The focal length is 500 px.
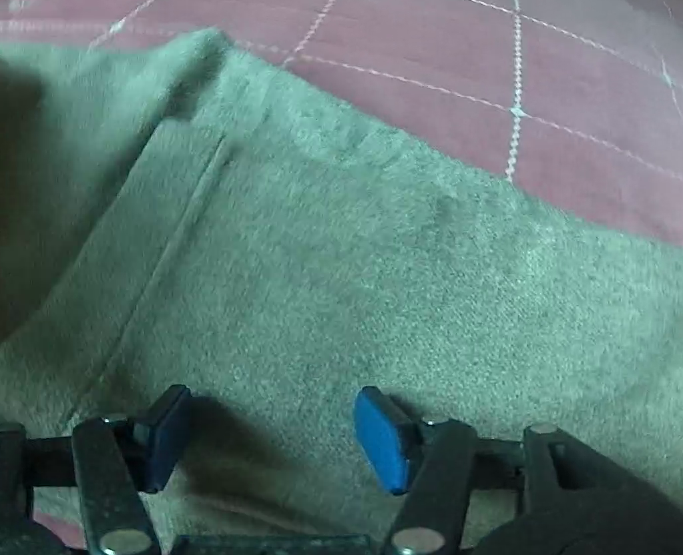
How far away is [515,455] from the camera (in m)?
0.091

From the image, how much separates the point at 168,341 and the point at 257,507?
0.058 meters

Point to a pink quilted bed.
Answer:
(454, 29)

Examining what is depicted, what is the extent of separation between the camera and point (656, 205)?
237 mm

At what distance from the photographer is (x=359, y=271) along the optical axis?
0.164 m

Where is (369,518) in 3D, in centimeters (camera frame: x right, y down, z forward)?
(0.9, 6.5, 12.4)

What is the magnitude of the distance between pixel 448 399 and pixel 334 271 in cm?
5.5

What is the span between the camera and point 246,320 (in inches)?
5.99

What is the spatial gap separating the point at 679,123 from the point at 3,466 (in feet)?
1.358

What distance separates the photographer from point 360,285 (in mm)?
162

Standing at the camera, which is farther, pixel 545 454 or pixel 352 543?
pixel 545 454

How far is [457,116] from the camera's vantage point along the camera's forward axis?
26.4cm

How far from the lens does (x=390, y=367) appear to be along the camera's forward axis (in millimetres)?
148

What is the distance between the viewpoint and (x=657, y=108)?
0.983 feet

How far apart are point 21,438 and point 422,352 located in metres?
0.114

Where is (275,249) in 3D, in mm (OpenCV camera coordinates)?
(-22, -9, 167)

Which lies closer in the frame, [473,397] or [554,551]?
[554,551]

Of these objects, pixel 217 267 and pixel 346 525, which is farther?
pixel 217 267

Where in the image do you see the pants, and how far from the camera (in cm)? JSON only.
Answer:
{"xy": [353, 284], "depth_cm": 16.1}
